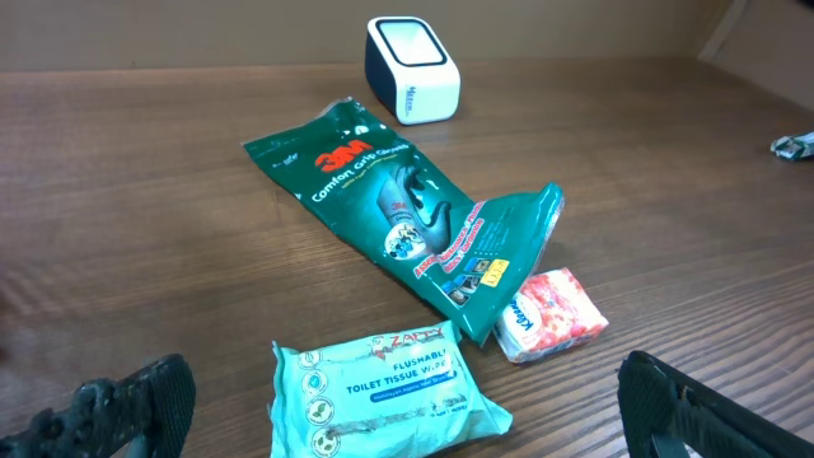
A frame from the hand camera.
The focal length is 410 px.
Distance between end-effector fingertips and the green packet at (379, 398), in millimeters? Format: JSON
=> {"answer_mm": 139}
